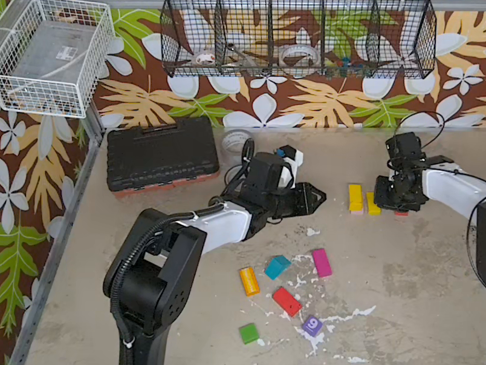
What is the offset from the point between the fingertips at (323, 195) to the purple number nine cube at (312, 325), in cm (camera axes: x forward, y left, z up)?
-10.0, 2.9, -25.1
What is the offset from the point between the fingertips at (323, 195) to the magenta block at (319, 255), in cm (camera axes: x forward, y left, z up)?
0.1, 0.8, -13.2
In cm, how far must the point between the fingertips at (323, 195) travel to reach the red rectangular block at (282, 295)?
23.0
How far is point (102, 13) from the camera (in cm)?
91.5
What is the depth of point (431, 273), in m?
0.966
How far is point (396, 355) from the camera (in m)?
0.852
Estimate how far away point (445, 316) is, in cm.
91.3
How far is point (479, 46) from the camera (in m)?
1.065
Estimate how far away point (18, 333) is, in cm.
91.8
